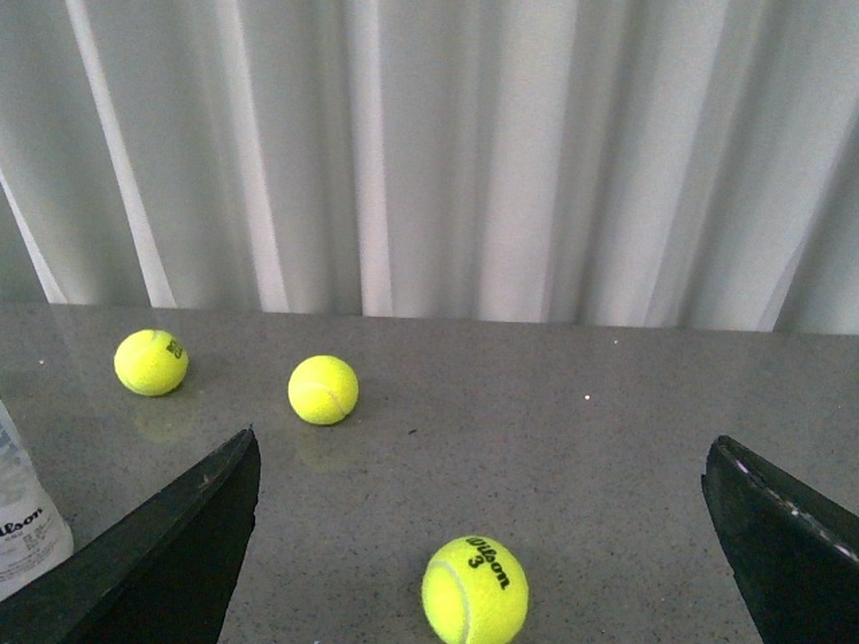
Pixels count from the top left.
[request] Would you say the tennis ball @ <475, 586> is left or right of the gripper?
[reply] right
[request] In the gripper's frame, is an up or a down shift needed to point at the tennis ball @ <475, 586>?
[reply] down
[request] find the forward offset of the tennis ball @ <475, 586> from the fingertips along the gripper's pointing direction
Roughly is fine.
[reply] 12 centimeters
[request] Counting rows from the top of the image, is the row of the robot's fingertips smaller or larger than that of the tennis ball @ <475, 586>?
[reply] smaller
